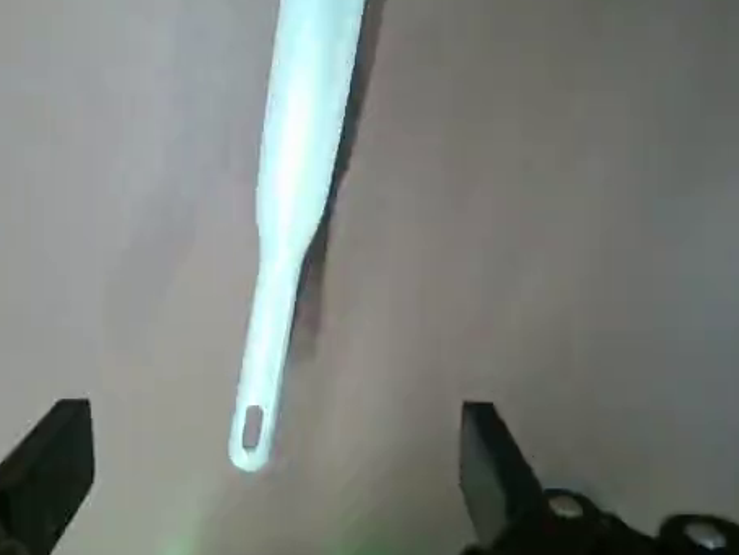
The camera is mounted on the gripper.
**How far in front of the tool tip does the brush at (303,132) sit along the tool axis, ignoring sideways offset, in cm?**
17.1

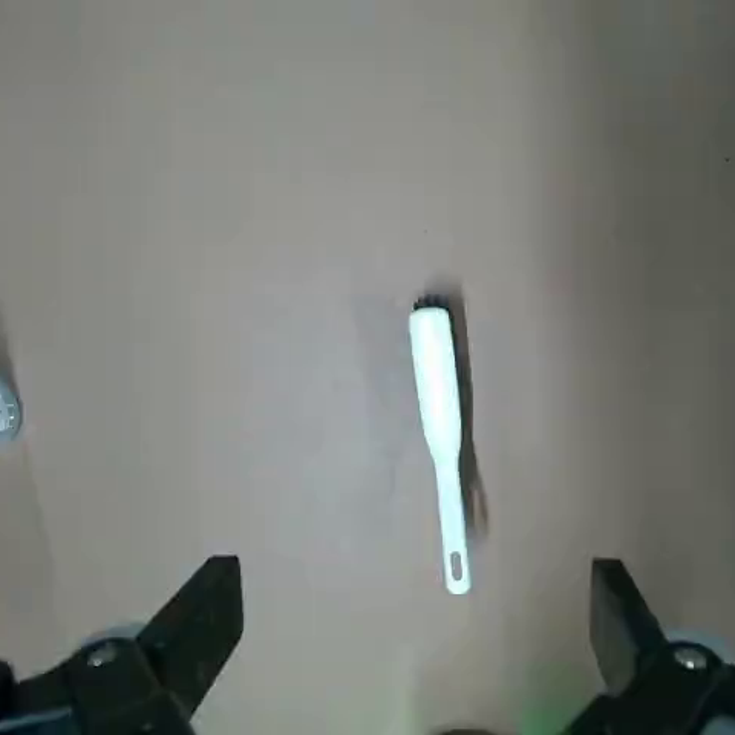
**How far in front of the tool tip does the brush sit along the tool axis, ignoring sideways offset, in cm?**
41.5

